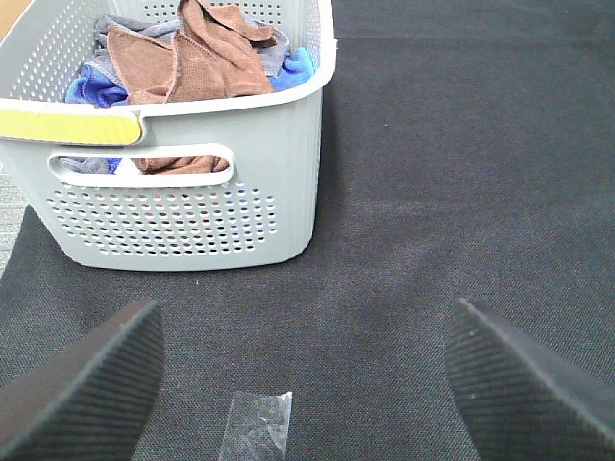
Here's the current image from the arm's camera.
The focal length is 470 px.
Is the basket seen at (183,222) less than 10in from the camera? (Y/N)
N.

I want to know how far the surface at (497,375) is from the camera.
95mm.

